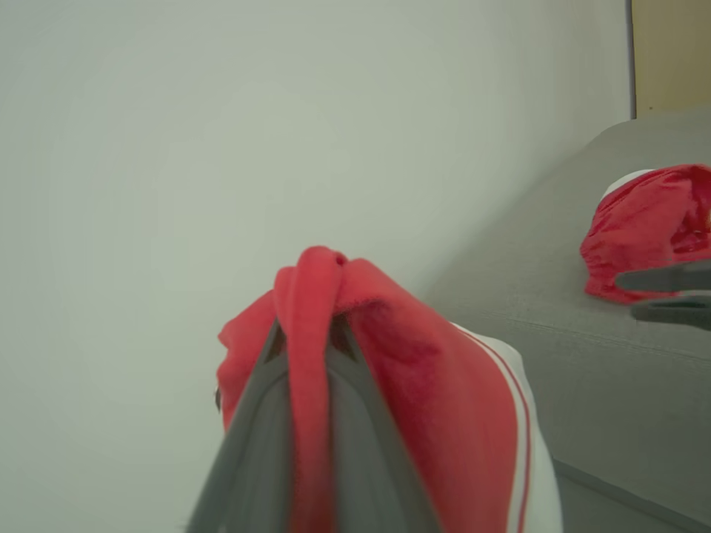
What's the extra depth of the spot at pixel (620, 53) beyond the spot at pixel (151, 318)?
0.97 m
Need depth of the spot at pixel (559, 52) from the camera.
1.08 m
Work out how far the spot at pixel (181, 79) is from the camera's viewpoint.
0.41 m
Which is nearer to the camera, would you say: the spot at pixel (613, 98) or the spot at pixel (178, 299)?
the spot at pixel (178, 299)
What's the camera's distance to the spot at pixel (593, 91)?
1.29 m
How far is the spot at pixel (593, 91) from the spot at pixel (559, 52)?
0.31 m
